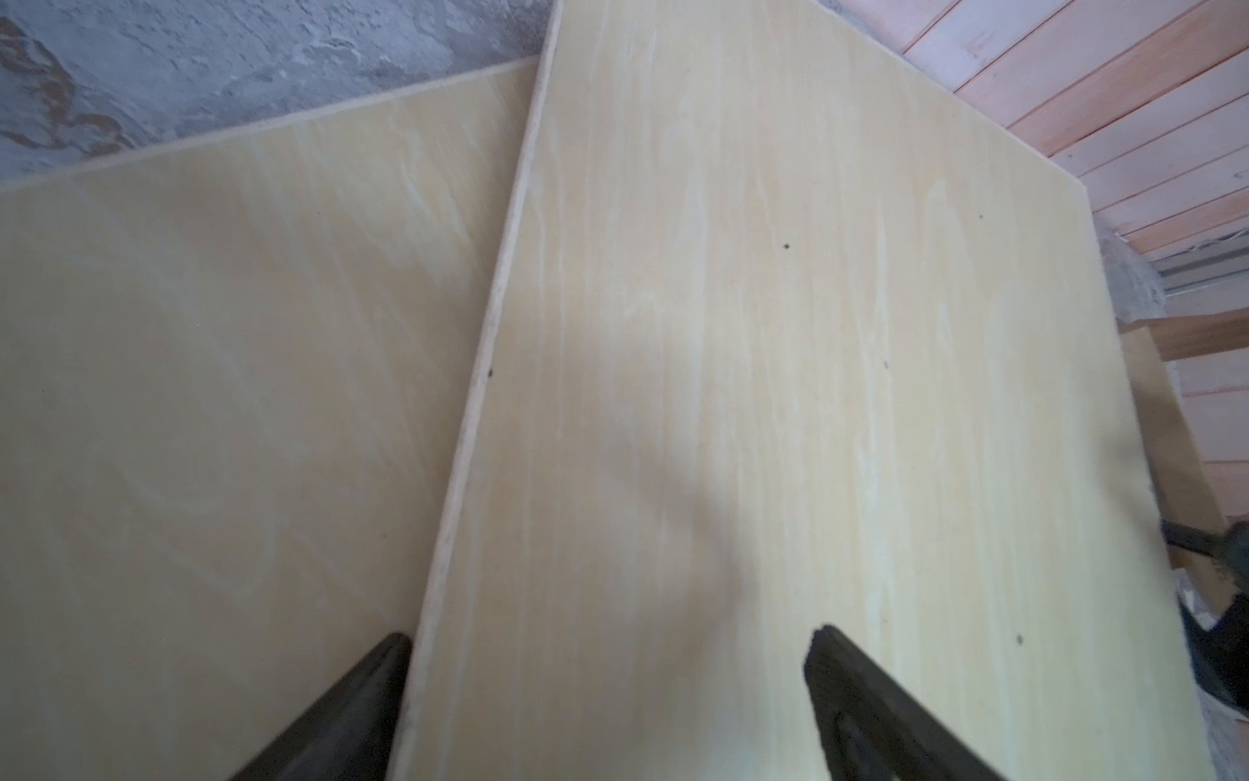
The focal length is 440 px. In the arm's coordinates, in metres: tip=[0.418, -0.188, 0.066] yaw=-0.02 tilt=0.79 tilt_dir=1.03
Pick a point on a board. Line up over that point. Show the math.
Board: pixel (800, 418)
Where the gripper would land: (615, 645)
Error right in the picture ≈ 0.057 m
Error up in the picture ≈ 0.049 m
Picture right, in the arm's axes = (cos(yaw), sin(yaw)) = (cos(-0.02), sin(-0.02)) = (1.000, -0.020)
Picture up, in the arm's axes = (-sin(yaw), cos(yaw)) = (0.020, 1.000)
Move = error right * picture right + error up * picture up = 0.057 * (1.000, -0.020) + 0.049 * (0.020, 1.000) = (0.058, 0.048) m
Goal = tip + move = (0.418, -0.188) + (0.058, 0.048) = (0.476, -0.140) m
Length of the move = sqrt(0.058^2 + 0.048^2) = 0.075 m
Already lined up (within 0.02 m)? 0.075 >= 0.02, so no
